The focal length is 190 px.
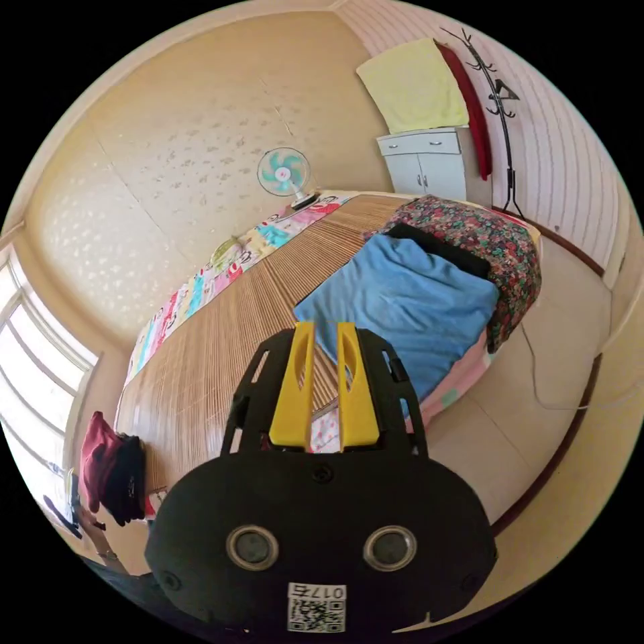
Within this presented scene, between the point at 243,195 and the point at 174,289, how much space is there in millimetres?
1245

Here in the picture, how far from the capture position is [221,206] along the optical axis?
4.710ft

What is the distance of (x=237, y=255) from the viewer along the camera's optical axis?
1347mm

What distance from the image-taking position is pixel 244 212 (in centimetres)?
156.1

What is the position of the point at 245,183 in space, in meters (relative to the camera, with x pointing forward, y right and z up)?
(1.381, -0.686, 1.344)

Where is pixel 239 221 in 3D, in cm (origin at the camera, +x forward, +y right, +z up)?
(159.8, -78.5, 104.5)

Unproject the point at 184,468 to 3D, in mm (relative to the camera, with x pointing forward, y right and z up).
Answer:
(397, -417, -434)

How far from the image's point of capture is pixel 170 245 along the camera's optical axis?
144.5 centimetres

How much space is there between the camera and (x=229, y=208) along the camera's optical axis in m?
1.48

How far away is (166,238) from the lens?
1.38 m

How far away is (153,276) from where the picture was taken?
1.53 m

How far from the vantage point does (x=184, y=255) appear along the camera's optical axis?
1.57 m

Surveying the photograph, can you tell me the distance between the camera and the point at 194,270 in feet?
5.56
